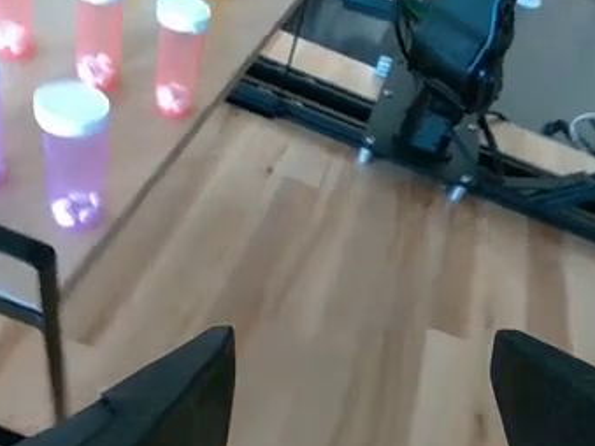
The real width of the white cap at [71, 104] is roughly 2.7cm.
